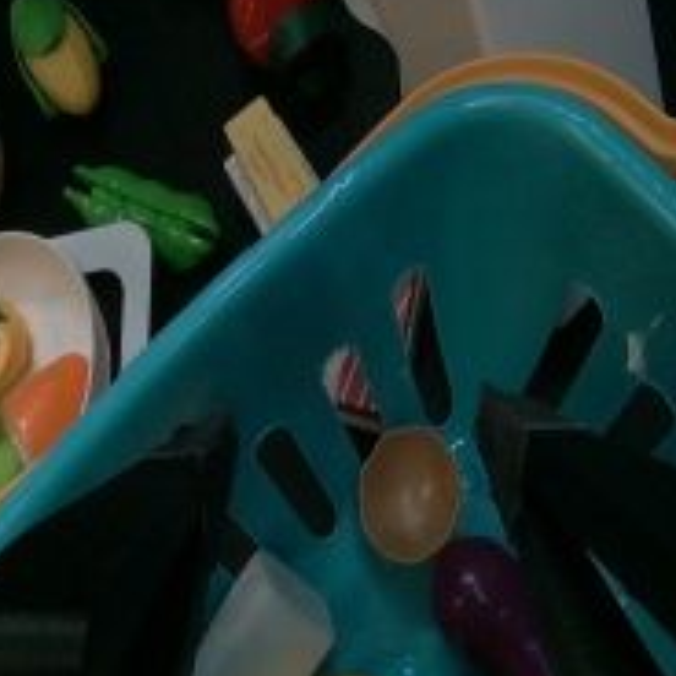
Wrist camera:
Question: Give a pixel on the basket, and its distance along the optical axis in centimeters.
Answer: [299, 292], 17.8 cm

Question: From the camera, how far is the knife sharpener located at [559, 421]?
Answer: knife sharpener not visible

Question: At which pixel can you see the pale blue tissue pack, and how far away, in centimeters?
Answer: not visible

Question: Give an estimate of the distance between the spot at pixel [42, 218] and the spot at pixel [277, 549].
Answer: approximately 23.4 cm

